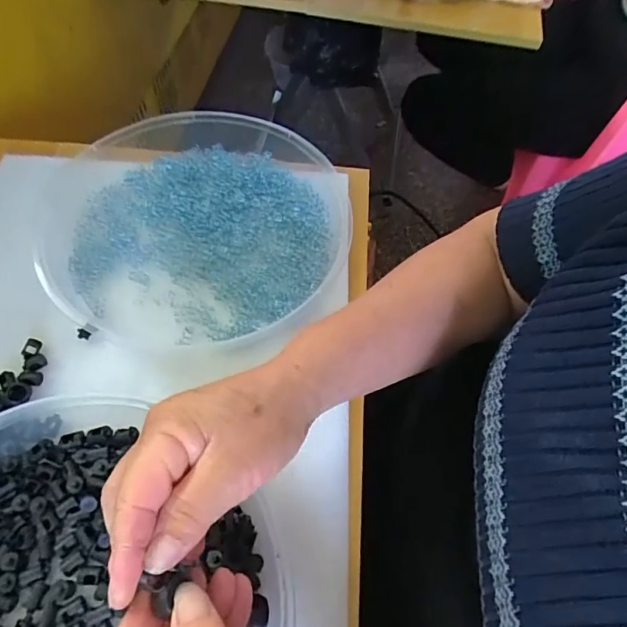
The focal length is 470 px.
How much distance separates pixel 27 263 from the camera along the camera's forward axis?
1.230 feet

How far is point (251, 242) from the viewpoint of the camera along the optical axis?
1.307 ft

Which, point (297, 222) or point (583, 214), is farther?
point (297, 222)

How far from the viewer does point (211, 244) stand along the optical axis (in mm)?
393

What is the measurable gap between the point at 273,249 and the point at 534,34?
2.413ft

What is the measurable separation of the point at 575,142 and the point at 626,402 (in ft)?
3.906

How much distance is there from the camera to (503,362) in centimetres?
24.3

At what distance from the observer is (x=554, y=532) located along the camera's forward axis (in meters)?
0.186

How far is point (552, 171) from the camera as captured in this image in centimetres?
104.8

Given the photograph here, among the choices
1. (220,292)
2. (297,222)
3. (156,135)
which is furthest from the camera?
(156,135)

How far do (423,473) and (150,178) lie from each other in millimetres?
358

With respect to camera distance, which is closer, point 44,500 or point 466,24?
point 44,500

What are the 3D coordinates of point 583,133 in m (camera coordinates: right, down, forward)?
(0.656, -0.437, 1.143)

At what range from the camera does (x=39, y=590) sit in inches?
10.28

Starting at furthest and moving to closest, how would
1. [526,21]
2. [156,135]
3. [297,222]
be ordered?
[526,21] > [156,135] > [297,222]

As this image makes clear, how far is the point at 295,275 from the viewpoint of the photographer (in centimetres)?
38.3

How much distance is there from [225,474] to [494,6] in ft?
3.482

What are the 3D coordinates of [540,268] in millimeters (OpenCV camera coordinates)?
(138, -27, 286)

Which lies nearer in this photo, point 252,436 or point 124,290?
point 252,436

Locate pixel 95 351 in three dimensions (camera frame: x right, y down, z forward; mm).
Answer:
(-158, 28, 341)

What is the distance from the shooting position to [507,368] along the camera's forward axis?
23.7cm

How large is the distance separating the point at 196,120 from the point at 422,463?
37.5cm

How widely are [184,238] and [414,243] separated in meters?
1.008
